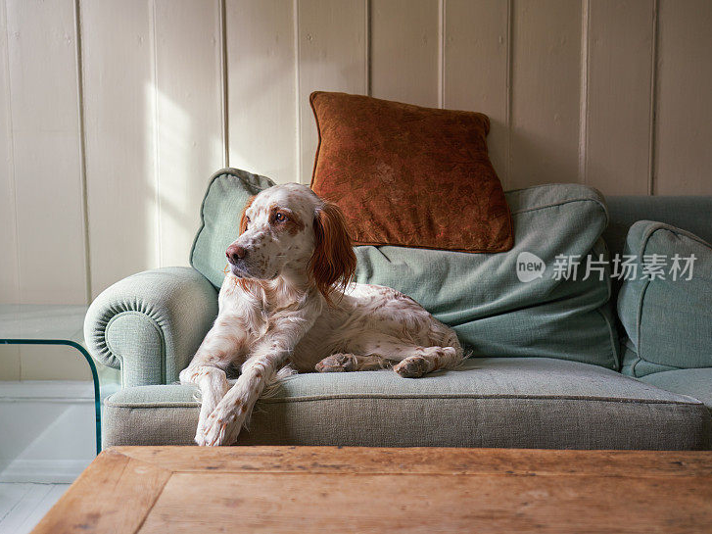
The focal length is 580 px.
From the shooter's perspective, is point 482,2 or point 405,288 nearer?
point 405,288

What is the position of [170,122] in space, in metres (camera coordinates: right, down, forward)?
(-0.72, -0.56, 2.24)

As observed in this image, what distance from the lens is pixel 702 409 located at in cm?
129

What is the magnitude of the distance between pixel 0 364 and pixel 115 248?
2.04 ft

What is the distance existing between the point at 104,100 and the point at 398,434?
1768 millimetres

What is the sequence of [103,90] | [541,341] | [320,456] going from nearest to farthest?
[320,456], [541,341], [103,90]

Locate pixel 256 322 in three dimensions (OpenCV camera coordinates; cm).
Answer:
(-25, 14, 145)

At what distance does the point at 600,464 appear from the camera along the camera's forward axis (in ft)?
2.92

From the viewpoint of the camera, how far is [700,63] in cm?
227

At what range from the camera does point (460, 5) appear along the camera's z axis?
87.6 inches

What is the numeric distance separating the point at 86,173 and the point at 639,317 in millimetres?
2035

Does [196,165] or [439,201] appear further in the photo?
[196,165]

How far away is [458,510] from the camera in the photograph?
0.75 meters

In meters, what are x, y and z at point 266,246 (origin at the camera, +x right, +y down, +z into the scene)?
(-0.21, -0.05, 1.36)

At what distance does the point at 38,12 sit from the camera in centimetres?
217

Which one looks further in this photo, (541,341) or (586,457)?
(541,341)

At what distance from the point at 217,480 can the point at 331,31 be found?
184 cm

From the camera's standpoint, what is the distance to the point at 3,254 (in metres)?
2.25

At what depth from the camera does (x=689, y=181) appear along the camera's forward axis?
2.31 meters

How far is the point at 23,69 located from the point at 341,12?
124cm

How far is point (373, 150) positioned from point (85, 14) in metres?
1.25

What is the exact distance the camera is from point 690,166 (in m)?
2.30

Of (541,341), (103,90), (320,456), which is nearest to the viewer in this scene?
(320,456)
